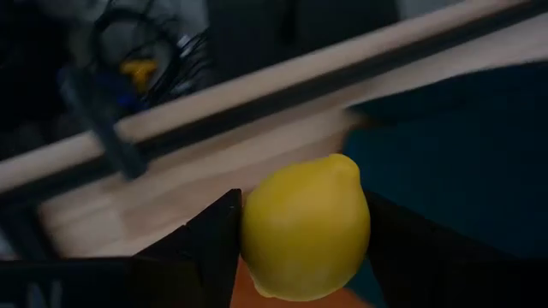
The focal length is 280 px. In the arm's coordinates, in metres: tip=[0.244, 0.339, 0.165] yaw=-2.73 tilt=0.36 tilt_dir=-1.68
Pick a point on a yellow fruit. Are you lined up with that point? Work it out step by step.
Yellow fruit: pixel (305, 217)
Spot straight below the gripper: (301, 204)
Error right in the picture ≈ -0.006 m
Error up in the picture ≈ 0.001 m
Picture right, in the arm's axes = (cos(yaw), sin(yaw)) = (cos(-2.73), sin(-2.73)) = (-0.916, -0.400)
Picture up, in the arm's axes = (-sin(yaw), cos(yaw)) = (0.400, -0.916)
Move = error right × picture right + error up × picture up = -0.006 × (-0.916, -0.400) + 0.001 × (0.400, -0.916) = (0.006, 0.001) m
Goal = tip + move = (0.244, 0.339) + (0.006, 0.001) = (0.250, 0.340) m
Length of the move = √(0.006² + 0.001²) = 0.006 m
Lined up (within 0.02 m)? 0.006 < 0.02, so yes
